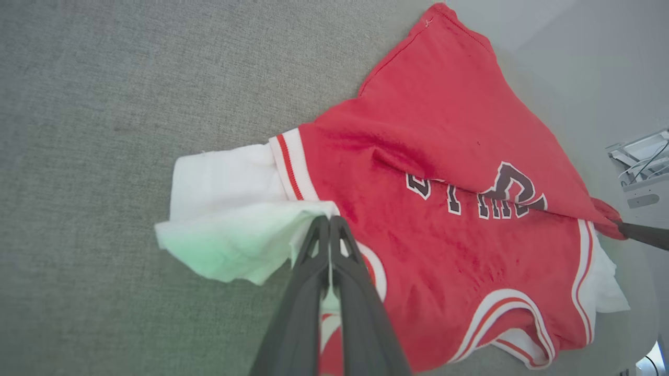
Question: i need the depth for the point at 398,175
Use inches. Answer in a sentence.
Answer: The estimated depth of the point at 398,175 from the camera is 7.1 inches.

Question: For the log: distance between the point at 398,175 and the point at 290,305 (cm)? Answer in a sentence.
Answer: The point at 398,175 and the point at 290,305 sit about 13.6 centimetres from each other.

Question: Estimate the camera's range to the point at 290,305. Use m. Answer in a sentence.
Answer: The point at 290,305 has a depth from the camera of 0.065 metres.

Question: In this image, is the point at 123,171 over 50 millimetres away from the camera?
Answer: yep

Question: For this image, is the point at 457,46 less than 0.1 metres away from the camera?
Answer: nope

